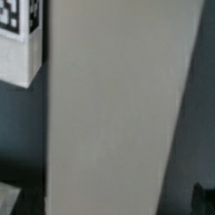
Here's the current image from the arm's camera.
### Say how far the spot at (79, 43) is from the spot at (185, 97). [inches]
3.5 in.

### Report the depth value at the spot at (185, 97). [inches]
5.8 in.

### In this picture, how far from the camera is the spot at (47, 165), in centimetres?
16.9 cm.

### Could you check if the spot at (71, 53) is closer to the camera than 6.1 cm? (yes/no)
No.

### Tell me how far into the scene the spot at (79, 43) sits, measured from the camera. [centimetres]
13.6 cm.

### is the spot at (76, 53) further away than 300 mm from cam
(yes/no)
No.

